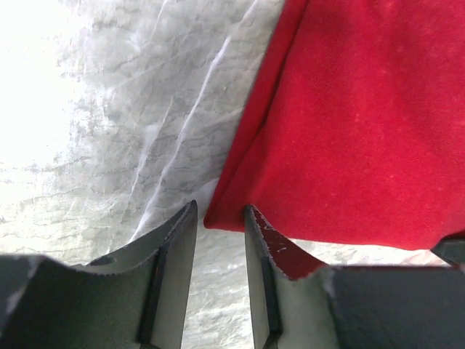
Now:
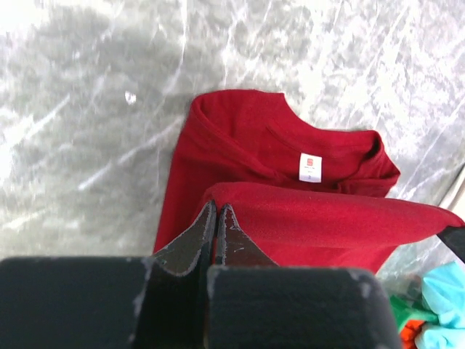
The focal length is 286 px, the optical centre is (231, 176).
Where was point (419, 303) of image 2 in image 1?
out of view
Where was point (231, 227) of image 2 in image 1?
on the gripper
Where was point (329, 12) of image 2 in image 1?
out of view
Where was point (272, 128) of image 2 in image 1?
out of view
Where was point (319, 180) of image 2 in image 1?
out of view
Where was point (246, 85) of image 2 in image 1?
out of view
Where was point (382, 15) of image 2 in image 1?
out of view
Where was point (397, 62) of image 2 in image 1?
out of view
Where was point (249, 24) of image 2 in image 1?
out of view
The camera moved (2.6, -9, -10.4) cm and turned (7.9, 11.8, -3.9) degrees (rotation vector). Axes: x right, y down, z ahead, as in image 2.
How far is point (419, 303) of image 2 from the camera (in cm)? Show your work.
Match in image 1: out of view, so can't triangulate
Depth ≈ 53.9 cm
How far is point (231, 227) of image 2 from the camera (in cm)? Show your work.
Match in image 1: it moves with the camera, so can't triangulate
Depth ≈ 10.6 cm
